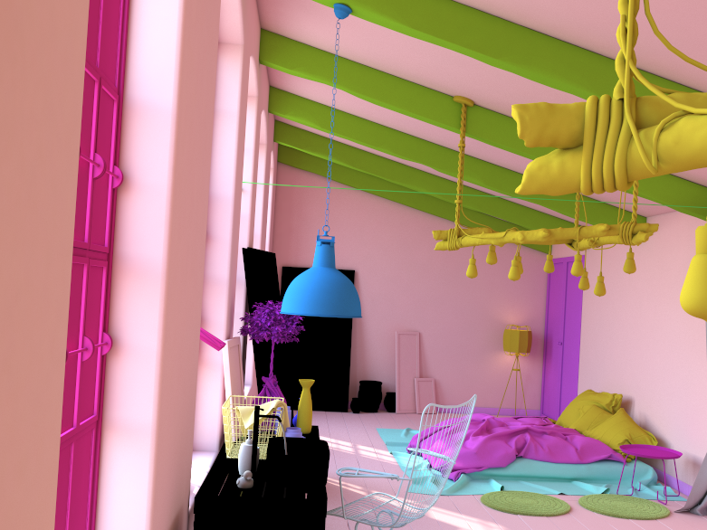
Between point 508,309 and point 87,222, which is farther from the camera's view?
point 508,309

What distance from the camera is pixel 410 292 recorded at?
12.9 meters

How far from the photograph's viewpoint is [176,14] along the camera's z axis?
9.83ft

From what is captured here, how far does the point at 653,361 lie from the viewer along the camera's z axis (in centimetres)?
895

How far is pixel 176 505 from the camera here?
140 inches

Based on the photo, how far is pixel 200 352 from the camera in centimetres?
552

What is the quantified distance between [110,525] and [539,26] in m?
3.90

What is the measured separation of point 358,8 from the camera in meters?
5.16

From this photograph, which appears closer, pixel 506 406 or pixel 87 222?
pixel 87 222

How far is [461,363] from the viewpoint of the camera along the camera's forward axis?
42.3 feet

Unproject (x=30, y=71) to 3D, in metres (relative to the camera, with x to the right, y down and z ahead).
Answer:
(-0.56, -0.33, 1.41)

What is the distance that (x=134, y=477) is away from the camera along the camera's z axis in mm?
2934

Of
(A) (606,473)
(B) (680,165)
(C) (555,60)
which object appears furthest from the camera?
(A) (606,473)

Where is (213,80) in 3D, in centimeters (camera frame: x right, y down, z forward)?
(-68, -90, 396)

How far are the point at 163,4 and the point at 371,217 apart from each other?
391 inches

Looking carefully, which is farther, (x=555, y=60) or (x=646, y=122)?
(x=555, y=60)

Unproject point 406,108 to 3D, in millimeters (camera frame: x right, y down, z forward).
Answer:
(479, -1402, 7181)

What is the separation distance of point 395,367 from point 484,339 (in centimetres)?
153

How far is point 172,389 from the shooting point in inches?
127

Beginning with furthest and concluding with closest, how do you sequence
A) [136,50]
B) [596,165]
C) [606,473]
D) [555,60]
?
[606,473] → [555,60] → [136,50] → [596,165]

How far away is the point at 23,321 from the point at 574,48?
4.54 m

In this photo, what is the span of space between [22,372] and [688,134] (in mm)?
1263

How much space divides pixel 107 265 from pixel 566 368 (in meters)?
9.99
